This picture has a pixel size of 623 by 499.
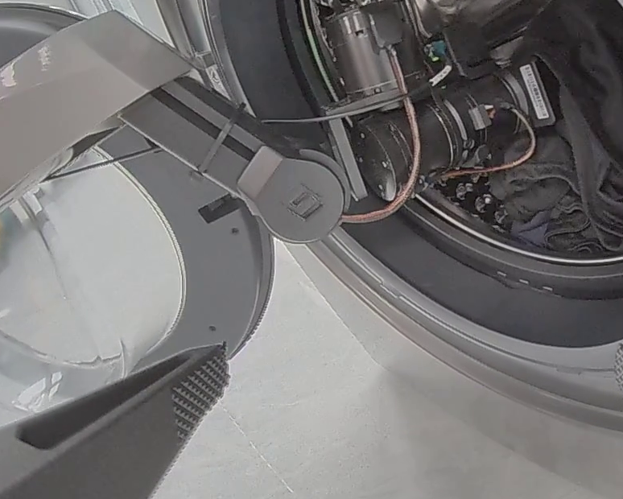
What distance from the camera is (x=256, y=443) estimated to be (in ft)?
2.32

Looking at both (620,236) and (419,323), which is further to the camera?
(419,323)

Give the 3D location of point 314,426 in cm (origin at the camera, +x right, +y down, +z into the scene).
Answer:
(-0.3, 28.4, 67.6)

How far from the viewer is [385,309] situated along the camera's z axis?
40.4 cm

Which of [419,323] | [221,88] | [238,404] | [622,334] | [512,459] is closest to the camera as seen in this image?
[622,334]

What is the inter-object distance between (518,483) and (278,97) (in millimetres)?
507

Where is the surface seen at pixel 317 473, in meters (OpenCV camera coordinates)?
(-0.003, 0.333, 0.614)

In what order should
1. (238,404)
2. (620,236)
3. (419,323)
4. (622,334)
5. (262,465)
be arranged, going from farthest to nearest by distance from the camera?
(238,404) → (262,465) → (419,323) → (620,236) → (622,334)

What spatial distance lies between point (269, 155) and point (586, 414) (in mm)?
273

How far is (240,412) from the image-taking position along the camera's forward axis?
773 mm

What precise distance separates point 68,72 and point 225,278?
0.25m

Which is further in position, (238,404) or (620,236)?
(238,404)

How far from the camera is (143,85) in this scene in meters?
0.21

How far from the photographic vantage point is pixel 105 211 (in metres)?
0.37

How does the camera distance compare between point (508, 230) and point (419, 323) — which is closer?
point (508, 230)

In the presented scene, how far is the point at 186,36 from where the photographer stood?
1.007 ft

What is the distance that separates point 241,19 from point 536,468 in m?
0.56

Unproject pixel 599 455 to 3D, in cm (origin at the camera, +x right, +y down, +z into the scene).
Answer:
(22.3, 18.7, 29.1)

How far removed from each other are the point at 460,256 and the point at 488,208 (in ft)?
0.15

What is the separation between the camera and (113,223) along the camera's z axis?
37.6 centimetres

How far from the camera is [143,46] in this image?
0.715ft

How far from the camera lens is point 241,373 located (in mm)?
849

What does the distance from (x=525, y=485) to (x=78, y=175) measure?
0.57 meters
